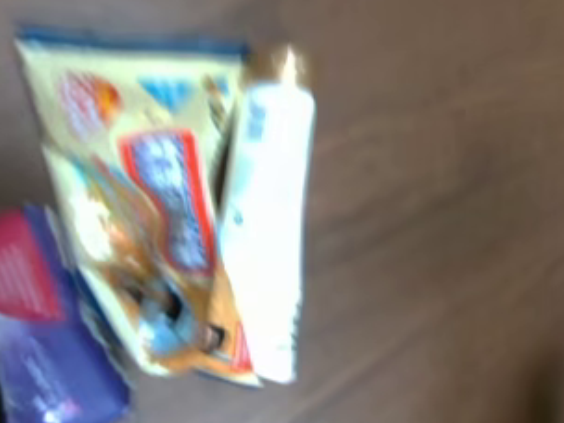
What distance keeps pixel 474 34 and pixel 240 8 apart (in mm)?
192

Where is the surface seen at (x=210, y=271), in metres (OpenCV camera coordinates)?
(-0.039, 0.032, 0.330)

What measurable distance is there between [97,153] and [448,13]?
288mm

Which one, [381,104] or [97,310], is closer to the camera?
[97,310]

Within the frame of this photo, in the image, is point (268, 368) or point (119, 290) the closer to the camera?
point (119, 290)

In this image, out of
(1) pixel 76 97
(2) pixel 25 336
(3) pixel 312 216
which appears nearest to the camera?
(2) pixel 25 336

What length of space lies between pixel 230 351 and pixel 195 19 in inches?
8.36

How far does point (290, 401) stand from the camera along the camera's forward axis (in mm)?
436

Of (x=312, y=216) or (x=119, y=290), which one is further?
(x=312, y=216)

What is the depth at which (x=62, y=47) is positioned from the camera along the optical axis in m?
0.358

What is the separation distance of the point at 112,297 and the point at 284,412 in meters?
0.176

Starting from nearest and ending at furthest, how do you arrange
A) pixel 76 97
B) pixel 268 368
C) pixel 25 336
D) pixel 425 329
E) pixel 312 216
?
1. pixel 25 336
2. pixel 76 97
3. pixel 268 368
4. pixel 312 216
5. pixel 425 329

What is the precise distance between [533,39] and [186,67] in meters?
0.296

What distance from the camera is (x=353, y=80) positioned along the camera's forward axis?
434mm

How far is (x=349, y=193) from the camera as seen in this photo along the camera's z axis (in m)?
0.440

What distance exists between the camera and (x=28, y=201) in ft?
1.196

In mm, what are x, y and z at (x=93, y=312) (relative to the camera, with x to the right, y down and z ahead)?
(-102, 55, 331)

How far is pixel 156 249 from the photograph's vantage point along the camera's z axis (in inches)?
13.60

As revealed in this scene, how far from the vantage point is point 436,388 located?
1.576 ft

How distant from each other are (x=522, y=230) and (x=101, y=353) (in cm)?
34.6

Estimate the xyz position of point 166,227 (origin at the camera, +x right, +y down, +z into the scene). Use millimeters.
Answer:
(-64, 8, 338)

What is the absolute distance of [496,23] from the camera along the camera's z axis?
1.558 feet

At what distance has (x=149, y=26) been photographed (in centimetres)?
38.1
